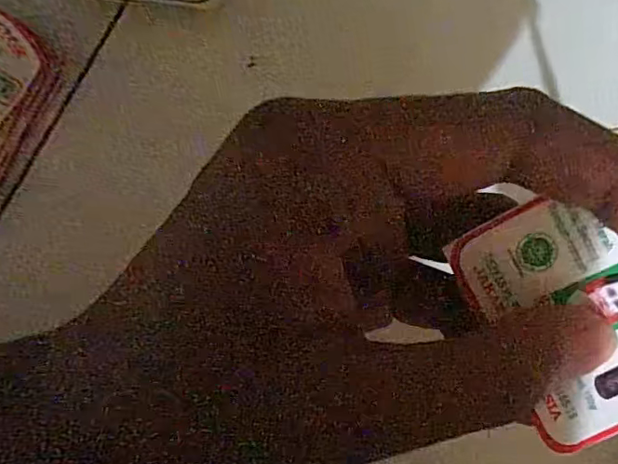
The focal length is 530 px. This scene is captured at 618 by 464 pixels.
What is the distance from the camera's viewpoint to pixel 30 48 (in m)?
0.234

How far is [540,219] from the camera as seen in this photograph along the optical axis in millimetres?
112

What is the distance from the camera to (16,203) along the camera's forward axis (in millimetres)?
222

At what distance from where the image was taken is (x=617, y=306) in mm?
108

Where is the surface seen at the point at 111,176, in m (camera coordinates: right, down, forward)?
(-0.084, -0.022, 0.255)

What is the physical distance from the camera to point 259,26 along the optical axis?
230 mm

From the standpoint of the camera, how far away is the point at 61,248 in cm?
23.4

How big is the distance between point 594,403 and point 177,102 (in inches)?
7.63

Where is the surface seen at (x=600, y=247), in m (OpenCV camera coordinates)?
(0.063, 0.004, 0.107)

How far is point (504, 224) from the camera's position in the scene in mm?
115

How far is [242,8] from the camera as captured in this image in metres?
0.230

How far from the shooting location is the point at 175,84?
0.235 m

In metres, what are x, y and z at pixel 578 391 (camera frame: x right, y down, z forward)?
(0.061, 0.036, 0.110)
